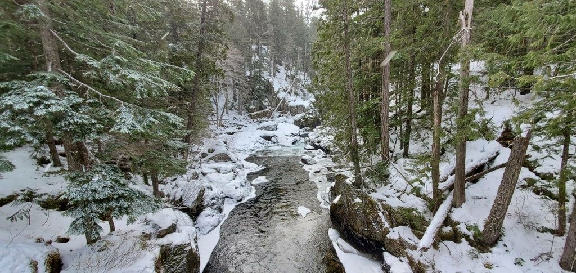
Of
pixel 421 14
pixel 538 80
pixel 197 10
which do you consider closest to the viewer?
pixel 538 80

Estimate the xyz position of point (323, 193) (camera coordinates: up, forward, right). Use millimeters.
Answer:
(-3345, 12789, 2103)

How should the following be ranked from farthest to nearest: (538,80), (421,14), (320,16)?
1. (320,16)
2. (421,14)
3. (538,80)

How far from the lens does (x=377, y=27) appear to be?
378 inches

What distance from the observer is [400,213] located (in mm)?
7355

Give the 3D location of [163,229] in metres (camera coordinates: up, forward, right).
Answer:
(-2.99, 7.00, -4.00)

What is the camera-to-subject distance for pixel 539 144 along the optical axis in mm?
6922

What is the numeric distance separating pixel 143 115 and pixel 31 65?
3402 mm

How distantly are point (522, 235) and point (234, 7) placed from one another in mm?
18849

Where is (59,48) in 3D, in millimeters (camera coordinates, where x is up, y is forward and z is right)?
(2609, 6418, -6739)

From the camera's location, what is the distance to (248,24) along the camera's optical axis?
122 ft

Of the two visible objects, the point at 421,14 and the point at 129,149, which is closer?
the point at 129,149

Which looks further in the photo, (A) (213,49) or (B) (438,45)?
(A) (213,49)

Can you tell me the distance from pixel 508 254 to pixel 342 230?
16.8 feet

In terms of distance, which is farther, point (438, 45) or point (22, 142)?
point (438, 45)

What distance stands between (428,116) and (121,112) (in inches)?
415

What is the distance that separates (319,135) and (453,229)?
952 cm

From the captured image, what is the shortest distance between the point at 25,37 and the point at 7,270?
571 centimetres

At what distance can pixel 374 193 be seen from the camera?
28.3 ft

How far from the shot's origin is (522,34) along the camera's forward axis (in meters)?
4.20

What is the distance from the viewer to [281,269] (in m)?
7.44

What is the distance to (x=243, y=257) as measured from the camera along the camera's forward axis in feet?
26.3

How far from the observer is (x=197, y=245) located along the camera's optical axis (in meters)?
7.89
